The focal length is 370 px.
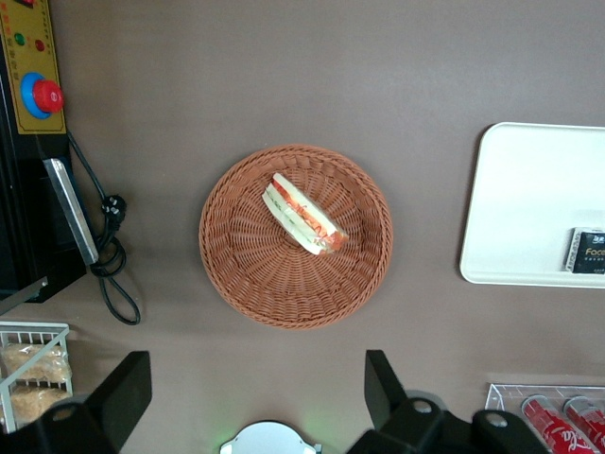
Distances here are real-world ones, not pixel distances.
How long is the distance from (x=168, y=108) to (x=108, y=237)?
0.230 m

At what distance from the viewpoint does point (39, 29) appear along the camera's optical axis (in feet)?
1.603

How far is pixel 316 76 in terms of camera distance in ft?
1.791

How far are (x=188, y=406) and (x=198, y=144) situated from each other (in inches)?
19.51

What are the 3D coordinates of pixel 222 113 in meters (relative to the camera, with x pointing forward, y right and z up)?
(0.560, -0.126, 0.180)

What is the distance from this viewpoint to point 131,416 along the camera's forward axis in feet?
0.418

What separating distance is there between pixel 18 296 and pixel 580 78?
832 millimetres

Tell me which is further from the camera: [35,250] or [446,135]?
[446,135]

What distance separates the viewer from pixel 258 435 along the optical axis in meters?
0.695

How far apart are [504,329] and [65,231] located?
75.0 centimetres

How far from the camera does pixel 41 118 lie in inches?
19.39

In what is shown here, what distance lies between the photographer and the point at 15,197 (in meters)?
0.449

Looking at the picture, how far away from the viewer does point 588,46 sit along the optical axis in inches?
21.16

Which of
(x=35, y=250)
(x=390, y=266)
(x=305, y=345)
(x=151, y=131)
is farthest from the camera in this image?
(x=305, y=345)

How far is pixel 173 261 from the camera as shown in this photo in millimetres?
624

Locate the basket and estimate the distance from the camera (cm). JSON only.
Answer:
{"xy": [237, 284], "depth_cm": 60.0}

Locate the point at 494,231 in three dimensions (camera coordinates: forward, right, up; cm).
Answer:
(61.1, 31.8, 0.1)

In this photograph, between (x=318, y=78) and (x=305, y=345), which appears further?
(x=305, y=345)
